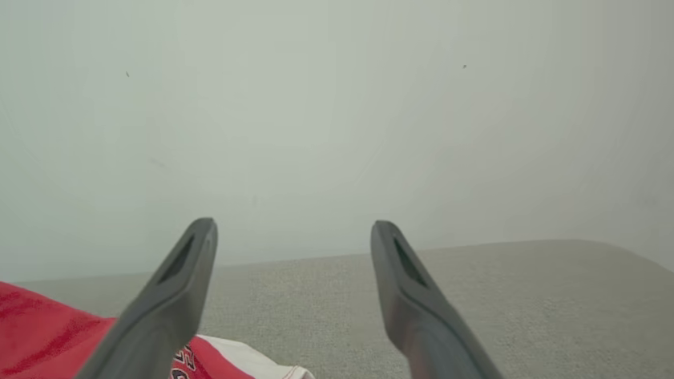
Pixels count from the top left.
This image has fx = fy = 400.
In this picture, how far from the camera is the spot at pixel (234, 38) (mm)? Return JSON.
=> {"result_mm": 618}
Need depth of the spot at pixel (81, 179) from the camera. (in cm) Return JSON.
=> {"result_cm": 66.8}
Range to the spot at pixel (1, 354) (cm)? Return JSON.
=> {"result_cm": 21.9}
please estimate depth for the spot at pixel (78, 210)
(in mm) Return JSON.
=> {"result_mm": 686}
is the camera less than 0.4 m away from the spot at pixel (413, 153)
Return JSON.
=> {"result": false}
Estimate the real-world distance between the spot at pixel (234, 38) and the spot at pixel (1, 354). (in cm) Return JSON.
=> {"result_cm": 53.0}
